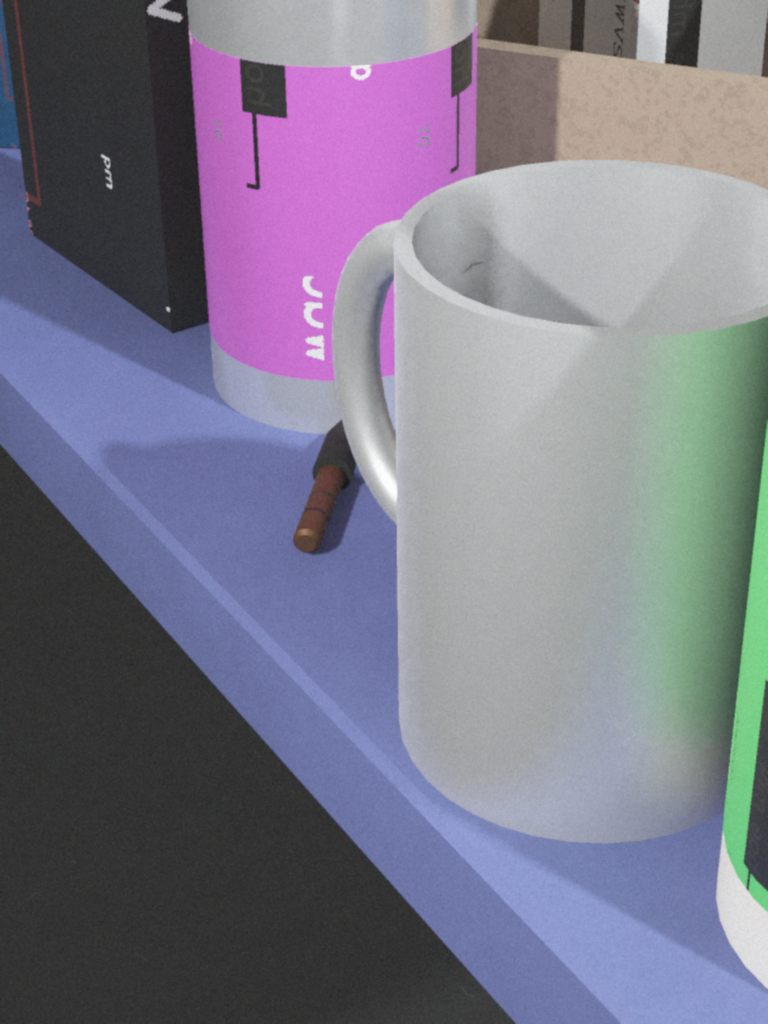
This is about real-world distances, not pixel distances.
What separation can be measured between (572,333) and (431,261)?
0.055 meters

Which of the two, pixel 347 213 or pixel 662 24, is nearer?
pixel 347 213

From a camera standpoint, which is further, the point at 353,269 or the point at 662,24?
the point at 662,24

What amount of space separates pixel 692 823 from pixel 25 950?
122.5cm

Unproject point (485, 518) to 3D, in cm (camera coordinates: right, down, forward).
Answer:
(1.7, 0.1, 30.1)

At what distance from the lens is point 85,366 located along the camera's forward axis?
48.9 centimetres

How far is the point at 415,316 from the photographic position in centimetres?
29.7

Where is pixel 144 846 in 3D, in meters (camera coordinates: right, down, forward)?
(-0.205, 0.286, 1.572)

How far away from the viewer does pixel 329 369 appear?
17.56 inches

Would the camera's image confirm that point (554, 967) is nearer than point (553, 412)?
No

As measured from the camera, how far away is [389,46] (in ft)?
1.334

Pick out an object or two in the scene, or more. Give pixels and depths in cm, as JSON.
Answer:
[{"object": "mug", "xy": [567, 483], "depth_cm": 29.0}]

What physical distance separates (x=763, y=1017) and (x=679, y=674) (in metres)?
0.057

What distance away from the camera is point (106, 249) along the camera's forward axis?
0.521 meters

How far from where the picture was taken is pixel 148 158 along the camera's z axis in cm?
48.1

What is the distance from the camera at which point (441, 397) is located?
0.297 meters

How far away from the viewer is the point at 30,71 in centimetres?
52.4

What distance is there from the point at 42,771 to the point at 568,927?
1.399 m
